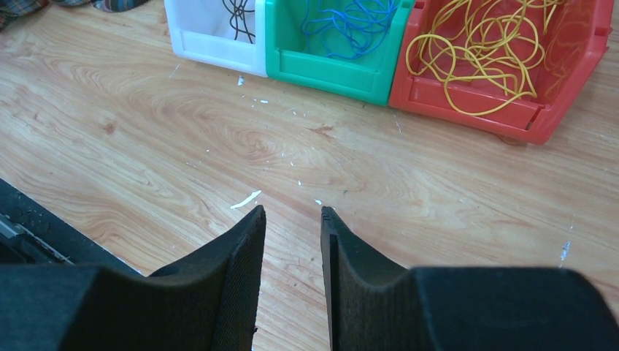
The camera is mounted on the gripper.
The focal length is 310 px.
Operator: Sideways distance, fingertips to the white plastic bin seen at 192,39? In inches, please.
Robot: 4.5 left
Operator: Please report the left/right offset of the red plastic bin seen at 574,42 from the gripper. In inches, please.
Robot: 7.5 right
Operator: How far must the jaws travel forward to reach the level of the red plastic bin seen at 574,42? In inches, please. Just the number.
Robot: 5.0
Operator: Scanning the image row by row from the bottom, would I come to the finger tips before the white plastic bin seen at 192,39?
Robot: yes
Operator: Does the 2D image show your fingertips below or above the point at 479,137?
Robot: below
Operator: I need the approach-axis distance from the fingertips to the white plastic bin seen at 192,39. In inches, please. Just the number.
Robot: 9.4
